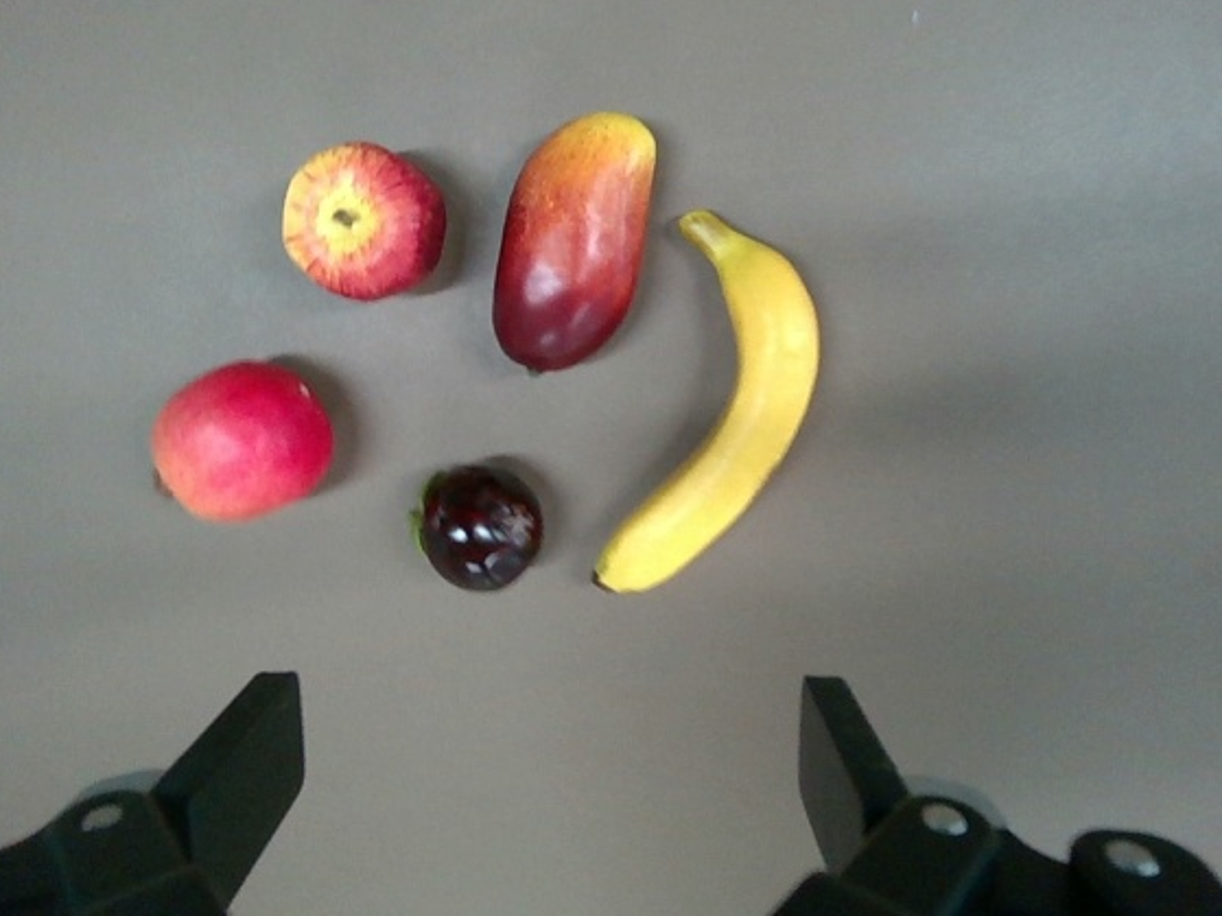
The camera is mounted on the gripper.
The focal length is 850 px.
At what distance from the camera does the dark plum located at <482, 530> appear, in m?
approx. 0.394 m
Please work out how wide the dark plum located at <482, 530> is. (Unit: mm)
approx. 61 mm
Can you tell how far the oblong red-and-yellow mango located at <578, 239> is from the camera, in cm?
approx. 36.6 cm
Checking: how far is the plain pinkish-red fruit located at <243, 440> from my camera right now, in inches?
approx. 15.0 in
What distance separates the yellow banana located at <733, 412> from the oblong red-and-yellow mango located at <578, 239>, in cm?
approx. 10.9 cm
